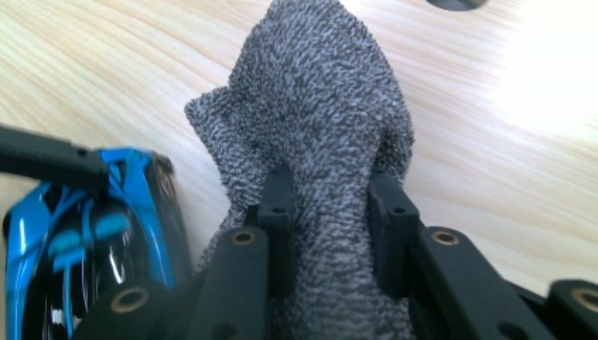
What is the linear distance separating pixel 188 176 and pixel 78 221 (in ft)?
0.17

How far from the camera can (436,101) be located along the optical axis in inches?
6.97

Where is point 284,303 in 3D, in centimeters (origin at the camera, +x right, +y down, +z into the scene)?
(-0.3, 3.1, 7.2)

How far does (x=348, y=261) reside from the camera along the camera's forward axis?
0.07 metres

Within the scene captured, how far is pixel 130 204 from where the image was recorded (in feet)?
0.42

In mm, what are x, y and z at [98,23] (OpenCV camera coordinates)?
(-149, -109, 226)

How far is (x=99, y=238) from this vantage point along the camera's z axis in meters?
0.12

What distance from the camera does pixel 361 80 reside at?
0.266 ft

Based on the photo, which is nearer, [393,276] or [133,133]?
[393,276]

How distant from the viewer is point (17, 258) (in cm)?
12.1

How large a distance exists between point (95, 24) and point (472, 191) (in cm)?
27.5

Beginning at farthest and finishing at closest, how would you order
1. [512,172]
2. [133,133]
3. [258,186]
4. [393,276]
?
1. [133,133]
2. [512,172]
3. [258,186]
4. [393,276]

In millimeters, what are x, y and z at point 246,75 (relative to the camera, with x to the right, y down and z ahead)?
(-17, -30, 98)

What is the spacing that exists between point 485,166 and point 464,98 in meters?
0.04

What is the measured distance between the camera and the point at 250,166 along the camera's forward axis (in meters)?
0.10

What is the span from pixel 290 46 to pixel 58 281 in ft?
0.37

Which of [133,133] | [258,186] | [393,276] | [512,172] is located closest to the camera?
[393,276]

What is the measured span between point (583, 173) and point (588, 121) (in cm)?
3.4

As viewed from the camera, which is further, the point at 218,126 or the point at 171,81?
the point at 171,81

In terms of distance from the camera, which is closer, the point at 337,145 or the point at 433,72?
the point at 337,145

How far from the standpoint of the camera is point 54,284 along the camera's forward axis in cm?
10.8

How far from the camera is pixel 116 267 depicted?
0.11 metres

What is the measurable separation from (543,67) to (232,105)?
19.2cm
